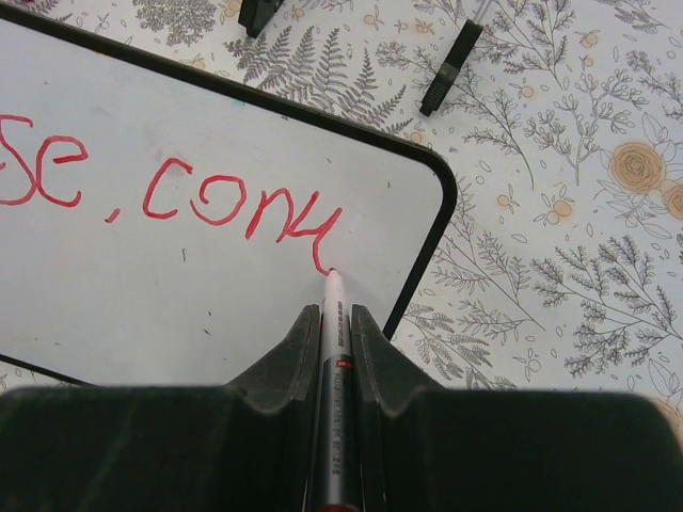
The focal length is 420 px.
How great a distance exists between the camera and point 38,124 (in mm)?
178

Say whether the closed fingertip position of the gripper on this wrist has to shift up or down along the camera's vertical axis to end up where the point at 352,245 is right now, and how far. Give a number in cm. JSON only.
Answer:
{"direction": "up", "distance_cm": 2.6}

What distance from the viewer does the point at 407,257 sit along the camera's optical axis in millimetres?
183

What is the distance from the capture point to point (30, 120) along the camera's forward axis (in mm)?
177

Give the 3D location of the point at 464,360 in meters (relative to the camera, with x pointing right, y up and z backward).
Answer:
(0.083, -0.067, -0.282)

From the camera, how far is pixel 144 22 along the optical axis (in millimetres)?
331

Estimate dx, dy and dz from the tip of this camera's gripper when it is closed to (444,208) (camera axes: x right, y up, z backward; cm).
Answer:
(4.3, 4.0, -2.1)

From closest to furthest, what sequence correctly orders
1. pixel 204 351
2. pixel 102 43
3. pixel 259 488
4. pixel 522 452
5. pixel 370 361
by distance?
pixel 522 452 → pixel 259 488 → pixel 370 361 → pixel 102 43 → pixel 204 351

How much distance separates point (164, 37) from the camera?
12.91 inches

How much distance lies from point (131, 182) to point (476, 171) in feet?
0.746

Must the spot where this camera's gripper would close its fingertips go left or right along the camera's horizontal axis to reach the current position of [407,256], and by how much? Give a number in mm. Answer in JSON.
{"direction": "right", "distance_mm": 30}

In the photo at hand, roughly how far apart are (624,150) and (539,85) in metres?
0.079

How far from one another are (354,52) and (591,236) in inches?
8.75

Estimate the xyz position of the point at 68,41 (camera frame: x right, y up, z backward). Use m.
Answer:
(-0.106, 0.085, -0.160)

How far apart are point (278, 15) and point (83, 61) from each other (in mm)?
209

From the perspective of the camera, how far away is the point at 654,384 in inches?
10.90

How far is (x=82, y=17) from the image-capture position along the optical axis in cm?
33.2

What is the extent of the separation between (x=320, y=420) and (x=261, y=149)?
115 mm

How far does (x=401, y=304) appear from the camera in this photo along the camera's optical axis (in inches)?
7.69

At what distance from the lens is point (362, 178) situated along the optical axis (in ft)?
0.558

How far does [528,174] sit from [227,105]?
228 millimetres

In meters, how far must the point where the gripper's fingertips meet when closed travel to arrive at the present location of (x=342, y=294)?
0.013

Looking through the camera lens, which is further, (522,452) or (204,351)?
(204,351)

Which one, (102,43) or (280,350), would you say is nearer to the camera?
(280,350)

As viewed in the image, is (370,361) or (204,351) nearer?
(370,361)

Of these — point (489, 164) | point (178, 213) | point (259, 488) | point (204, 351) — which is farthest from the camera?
point (489, 164)

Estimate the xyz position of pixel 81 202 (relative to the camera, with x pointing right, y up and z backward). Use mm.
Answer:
(-122, 27, -194)
